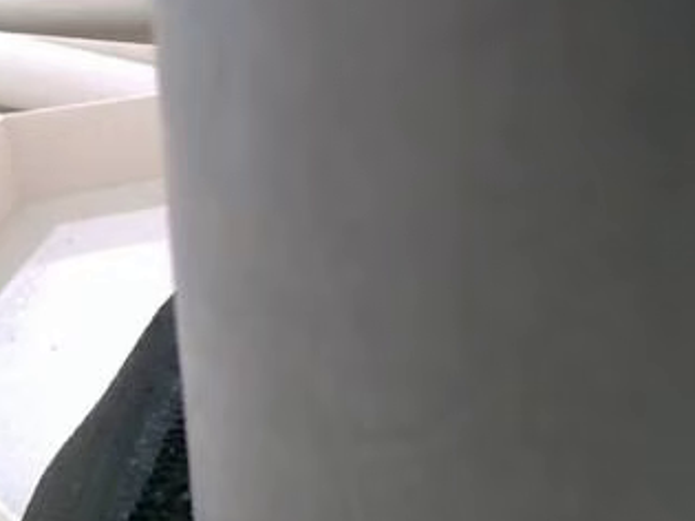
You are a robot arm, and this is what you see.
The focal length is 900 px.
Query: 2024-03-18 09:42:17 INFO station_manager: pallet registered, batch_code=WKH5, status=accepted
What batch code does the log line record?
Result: WKH5
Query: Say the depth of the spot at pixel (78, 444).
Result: 6.8 centimeters
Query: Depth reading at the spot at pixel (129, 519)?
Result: 6.3 centimeters
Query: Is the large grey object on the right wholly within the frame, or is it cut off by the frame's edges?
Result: Cut off by the edges
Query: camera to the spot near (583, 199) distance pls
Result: 4.5 centimeters
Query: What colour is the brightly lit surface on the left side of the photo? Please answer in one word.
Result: White
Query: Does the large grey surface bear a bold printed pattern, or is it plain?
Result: It is plain
